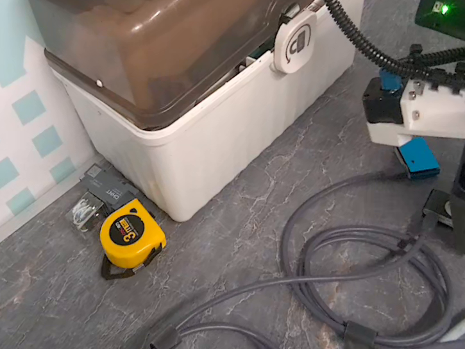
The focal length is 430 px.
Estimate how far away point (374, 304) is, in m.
0.357
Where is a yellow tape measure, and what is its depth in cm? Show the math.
Pixel: (132, 235)
Opposite edges: (105, 257), (153, 219)
Size in the image = √((153 - 105)² + (257 - 219)²) = 61 px
Actual size ≈ 5.7 cm
Depth = focal length · actual size / size in the image = 430 · 5.7 / 61 = 40.2 cm
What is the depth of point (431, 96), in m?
0.316
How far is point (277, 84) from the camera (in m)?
0.420
